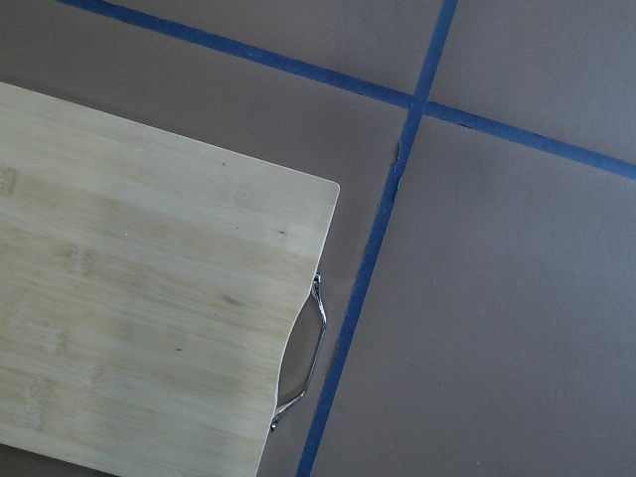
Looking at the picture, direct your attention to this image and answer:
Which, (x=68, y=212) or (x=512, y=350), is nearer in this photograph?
(x=68, y=212)

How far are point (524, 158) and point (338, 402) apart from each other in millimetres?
222

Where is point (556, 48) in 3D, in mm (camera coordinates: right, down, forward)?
(170, -135, 328)

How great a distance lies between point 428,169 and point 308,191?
88mm

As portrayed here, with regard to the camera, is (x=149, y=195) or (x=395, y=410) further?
(x=395, y=410)

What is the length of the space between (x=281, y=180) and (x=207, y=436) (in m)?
0.187

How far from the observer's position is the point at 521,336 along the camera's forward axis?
1.104 ft

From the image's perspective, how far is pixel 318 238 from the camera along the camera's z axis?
0.320 meters

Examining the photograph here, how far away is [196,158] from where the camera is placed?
0.316 metres

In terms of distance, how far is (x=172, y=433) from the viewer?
0.322 m

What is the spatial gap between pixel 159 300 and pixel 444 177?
219 mm

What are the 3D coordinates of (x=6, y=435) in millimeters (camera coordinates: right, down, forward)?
(-220, 140, 321)

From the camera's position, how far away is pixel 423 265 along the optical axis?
0.333 meters

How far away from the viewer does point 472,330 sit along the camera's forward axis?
0.336m

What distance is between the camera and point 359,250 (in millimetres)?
331

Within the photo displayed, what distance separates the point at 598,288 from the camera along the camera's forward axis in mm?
336

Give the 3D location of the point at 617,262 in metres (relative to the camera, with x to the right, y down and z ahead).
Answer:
(0.218, 0.019, 0.336)

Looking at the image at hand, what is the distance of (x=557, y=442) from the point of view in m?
0.340

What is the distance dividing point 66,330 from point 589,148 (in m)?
0.392

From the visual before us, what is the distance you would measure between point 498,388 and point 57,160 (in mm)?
352

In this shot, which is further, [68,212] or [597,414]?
[597,414]
